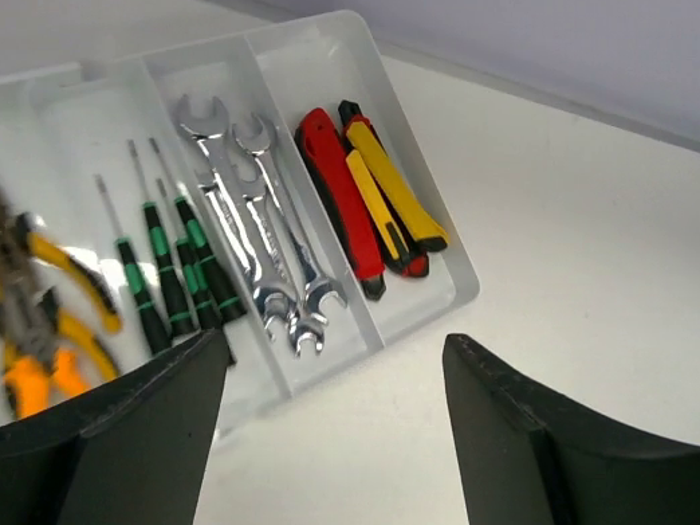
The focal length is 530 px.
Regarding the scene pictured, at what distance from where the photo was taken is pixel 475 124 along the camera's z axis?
503 mm

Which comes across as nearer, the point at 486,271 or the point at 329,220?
the point at 329,220

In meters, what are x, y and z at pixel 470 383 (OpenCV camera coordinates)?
(0.027, 0.027, 0.117)

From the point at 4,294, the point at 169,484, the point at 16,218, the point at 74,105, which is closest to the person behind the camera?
the point at 169,484

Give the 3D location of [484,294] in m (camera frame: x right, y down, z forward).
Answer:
(0.122, 0.029, 0.474)

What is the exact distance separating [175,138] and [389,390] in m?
0.253

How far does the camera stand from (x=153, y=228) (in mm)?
366

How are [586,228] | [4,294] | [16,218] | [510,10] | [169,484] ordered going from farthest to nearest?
[586,228]
[510,10]
[16,218]
[4,294]
[169,484]

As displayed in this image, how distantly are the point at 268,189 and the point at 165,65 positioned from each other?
0.383 feet

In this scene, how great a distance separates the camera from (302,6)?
439 millimetres

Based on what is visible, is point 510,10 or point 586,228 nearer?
point 510,10

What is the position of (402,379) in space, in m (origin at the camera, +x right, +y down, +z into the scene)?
(0.044, 0.097, 0.431)

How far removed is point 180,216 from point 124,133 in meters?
0.072

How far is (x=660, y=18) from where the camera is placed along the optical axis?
0.428m

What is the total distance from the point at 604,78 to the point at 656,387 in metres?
0.318

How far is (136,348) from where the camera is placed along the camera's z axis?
355 mm

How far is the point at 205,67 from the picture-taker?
0.405m

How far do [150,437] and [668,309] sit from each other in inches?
23.61

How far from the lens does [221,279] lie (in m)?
0.374

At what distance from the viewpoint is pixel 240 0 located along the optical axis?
1.417ft

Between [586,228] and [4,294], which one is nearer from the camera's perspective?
[4,294]

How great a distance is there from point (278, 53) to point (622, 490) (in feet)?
1.420

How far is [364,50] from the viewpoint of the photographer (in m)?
0.441
